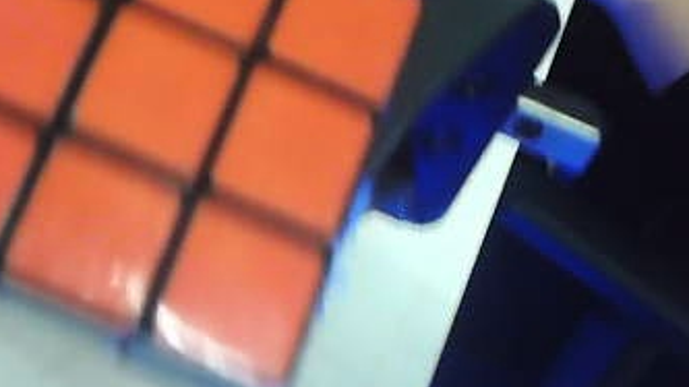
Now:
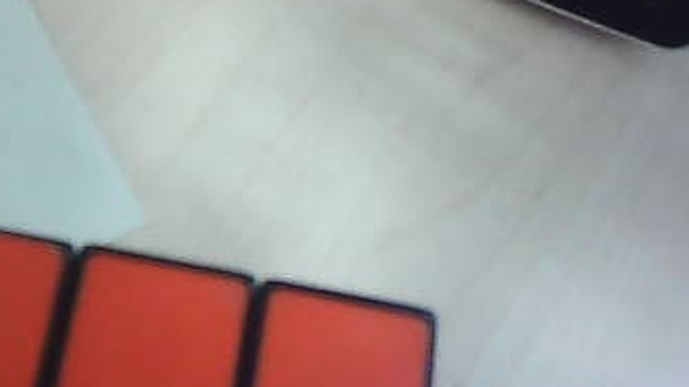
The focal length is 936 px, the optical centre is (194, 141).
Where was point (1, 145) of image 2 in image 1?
out of view
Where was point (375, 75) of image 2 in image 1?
out of view
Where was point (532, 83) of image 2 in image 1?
[104, 369]
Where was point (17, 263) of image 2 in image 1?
moved
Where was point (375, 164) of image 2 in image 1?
out of view
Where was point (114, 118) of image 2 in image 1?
out of view
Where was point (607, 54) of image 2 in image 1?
hidden
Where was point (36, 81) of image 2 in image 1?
out of view
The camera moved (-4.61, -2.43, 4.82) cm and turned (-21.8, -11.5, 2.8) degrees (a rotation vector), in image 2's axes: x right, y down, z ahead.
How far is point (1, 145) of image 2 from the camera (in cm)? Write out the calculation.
Same point in image 1: out of view, so can't triangulate
Depth ≈ 17.0 cm
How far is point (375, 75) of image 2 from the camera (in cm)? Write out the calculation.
Same point in image 1: out of view, so can't triangulate
Depth ≈ 19.7 cm
